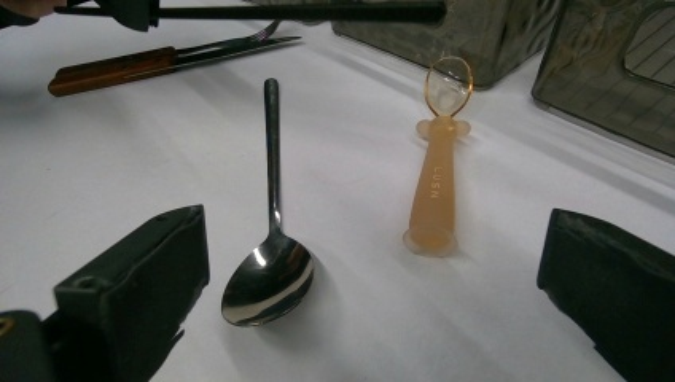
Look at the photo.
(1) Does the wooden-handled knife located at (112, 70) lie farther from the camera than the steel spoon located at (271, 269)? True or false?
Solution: True
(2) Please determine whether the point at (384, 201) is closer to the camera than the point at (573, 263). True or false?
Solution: False
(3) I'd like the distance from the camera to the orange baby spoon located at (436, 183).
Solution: 0.149 m
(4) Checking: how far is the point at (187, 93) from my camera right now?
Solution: 0.257 m
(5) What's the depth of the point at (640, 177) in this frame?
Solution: 0.155 m
